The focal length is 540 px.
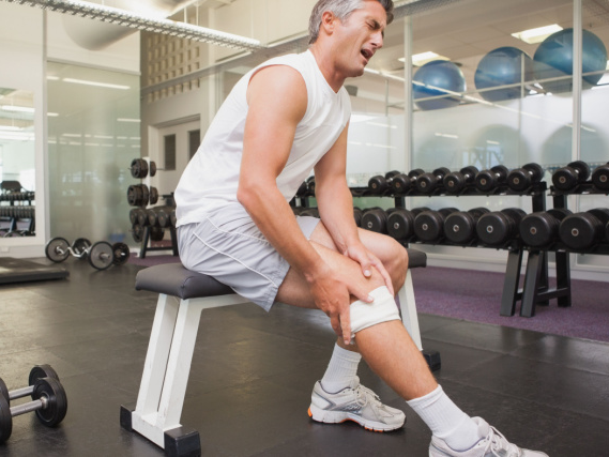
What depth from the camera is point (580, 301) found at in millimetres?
3382

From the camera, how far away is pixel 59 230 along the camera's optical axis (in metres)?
6.06

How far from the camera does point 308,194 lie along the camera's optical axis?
14.9 ft

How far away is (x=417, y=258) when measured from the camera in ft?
5.84

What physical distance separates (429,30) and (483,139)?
126 centimetres

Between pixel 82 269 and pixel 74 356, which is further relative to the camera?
pixel 82 269

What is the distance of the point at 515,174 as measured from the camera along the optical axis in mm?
3348

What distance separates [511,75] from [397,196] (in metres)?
1.57

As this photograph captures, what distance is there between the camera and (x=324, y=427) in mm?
1382

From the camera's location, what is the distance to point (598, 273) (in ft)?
14.1

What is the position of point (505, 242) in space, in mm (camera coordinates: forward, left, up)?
(3068, -1112, -77)

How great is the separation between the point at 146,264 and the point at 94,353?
3251 millimetres

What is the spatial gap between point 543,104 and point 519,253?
1968mm

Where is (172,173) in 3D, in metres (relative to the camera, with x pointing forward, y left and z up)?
(8.49, 2.09, 0.87)

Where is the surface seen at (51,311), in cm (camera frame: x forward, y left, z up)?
(292, 140, -46)

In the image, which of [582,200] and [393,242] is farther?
[582,200]

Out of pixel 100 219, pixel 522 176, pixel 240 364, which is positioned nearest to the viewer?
pixel 240 364

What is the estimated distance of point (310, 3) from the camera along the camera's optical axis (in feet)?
19.3

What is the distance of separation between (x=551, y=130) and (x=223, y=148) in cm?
392

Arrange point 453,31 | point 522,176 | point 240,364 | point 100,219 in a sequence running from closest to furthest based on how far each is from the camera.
1. point 240,364
2. point 522,176
3. point 453,31
4. point 100,219

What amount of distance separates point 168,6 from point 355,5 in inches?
165

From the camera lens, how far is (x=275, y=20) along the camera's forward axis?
20.4 ft

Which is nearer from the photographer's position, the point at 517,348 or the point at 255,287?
the point at 255,287
